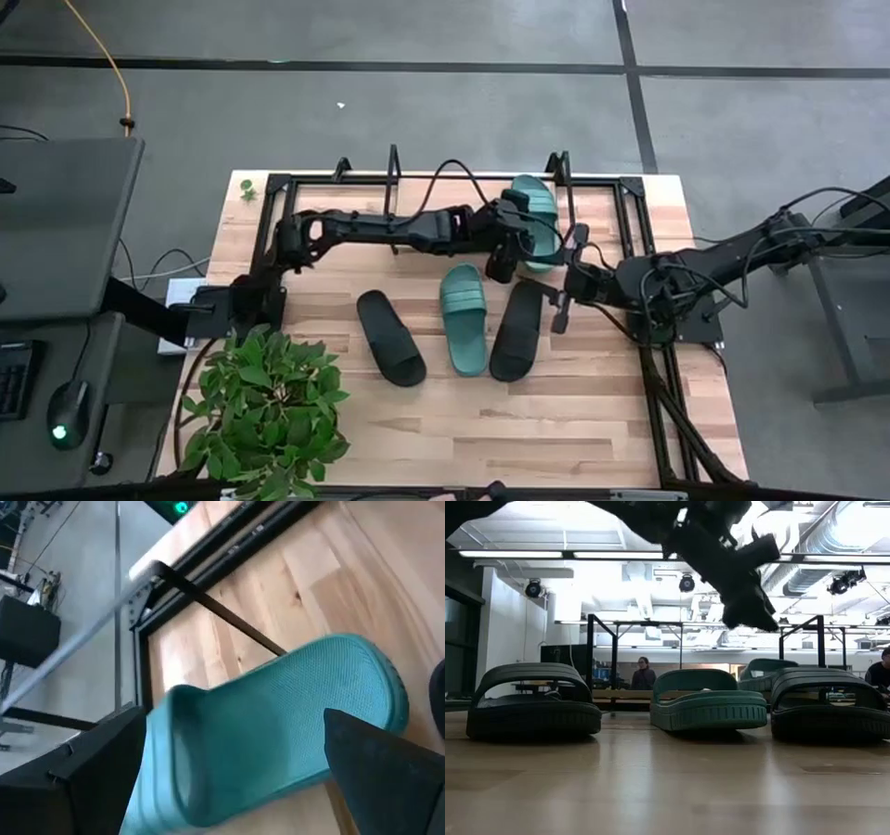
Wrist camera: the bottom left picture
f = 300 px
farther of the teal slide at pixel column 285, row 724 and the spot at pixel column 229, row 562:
the spot at pixel column 229, row 562
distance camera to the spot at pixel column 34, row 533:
491.0cm
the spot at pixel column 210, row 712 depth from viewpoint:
23.0cm
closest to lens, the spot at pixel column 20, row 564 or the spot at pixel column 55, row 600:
the spot at pixel column 55, row 600
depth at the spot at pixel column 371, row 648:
16.3cm
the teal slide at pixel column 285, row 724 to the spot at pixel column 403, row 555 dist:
17.9cm
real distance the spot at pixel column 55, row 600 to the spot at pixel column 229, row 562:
386.2cm
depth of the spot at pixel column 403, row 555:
25.0cm
